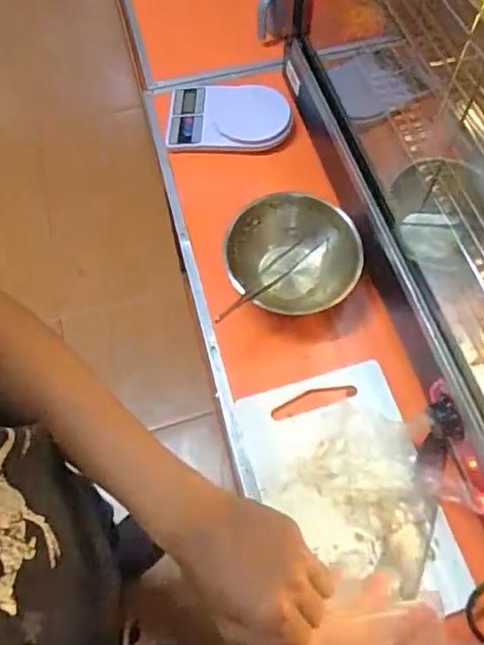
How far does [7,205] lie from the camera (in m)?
1.96

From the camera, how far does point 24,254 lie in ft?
6.08

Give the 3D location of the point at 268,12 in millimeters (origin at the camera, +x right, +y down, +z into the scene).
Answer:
(53, -618, 1016)

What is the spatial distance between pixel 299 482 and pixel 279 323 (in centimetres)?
21.5

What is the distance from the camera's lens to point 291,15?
1012 millimetres

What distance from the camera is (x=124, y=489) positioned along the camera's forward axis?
46.3 centimetres

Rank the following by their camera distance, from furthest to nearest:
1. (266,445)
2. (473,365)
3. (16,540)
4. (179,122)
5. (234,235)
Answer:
(179,122), (234,235), (266,445), (473,365), (16,540)

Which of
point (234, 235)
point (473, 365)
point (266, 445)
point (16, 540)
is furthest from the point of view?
point (234, 235)

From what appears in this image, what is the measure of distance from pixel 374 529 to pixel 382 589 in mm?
153

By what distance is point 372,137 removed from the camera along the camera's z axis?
38.81 inches

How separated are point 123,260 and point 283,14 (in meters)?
0.92

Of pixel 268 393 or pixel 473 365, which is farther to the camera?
pixel 268 393

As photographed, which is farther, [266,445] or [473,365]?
[266,445]

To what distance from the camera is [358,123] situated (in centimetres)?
96.3

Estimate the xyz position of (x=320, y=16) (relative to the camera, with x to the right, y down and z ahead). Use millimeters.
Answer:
(148, -575, 957)

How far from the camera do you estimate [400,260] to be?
694 millimetres

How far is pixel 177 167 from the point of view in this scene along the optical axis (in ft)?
3.15

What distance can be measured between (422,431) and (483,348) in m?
0.13

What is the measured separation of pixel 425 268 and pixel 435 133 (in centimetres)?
20.0

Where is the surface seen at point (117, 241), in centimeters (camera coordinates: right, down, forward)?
(-39.3, -27.0, 177.2)

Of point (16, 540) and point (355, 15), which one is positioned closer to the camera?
point (16, 540)

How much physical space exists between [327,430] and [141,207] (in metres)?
1.27

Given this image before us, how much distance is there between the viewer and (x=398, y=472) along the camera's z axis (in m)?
0.71
